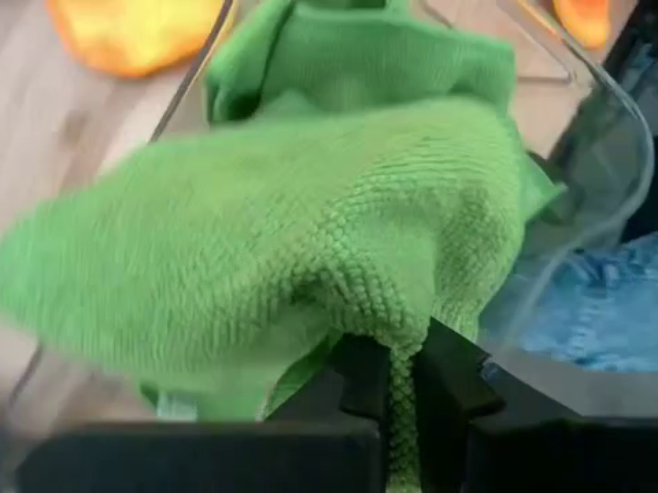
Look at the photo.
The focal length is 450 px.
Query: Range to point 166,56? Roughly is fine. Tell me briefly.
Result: 22 cm or so.
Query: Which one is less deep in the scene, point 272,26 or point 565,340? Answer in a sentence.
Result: It looks like point 272,26 is nearer.
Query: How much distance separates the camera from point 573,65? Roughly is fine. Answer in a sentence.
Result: It's about 27 cm away.
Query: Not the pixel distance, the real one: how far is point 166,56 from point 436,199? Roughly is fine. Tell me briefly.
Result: Straight line: 18 cm.
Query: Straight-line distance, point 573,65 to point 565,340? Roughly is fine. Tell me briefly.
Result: About 41 cm.
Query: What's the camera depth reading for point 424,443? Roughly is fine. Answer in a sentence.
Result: It's roughly 7 cm from the lens.
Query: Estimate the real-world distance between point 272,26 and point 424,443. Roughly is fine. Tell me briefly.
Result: About 18 cm, straight-line.
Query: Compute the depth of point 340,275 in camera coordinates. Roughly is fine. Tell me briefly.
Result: Looks like 8 cm.
